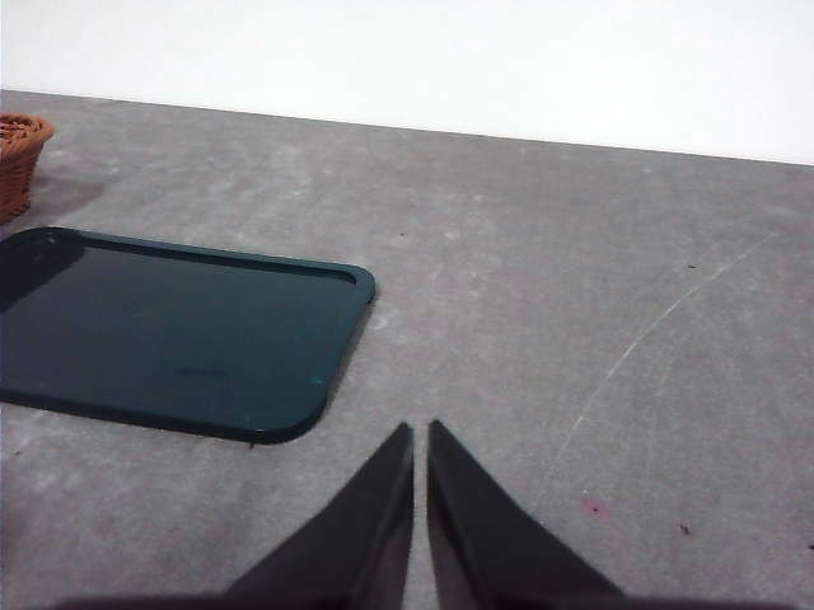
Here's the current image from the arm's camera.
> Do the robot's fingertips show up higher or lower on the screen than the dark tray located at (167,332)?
Lower
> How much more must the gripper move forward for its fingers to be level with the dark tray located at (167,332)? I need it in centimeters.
20.4 centimeters
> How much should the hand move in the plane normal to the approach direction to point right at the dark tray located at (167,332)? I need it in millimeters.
Left by 146 millimeters; down by 65 millimeters
